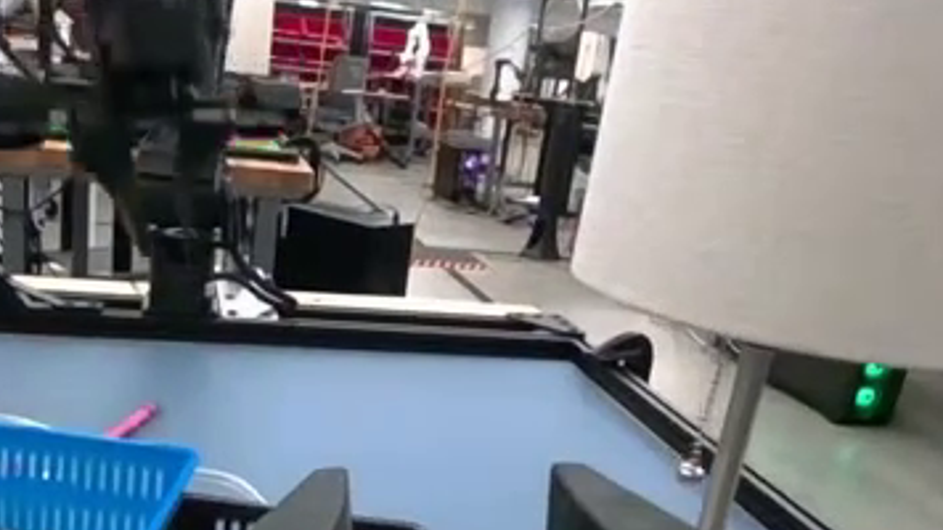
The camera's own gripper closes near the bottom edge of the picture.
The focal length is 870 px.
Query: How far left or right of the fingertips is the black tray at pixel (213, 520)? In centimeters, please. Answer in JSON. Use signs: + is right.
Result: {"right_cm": -7.8}
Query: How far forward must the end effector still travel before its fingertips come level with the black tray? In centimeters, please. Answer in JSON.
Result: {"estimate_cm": 24.2}
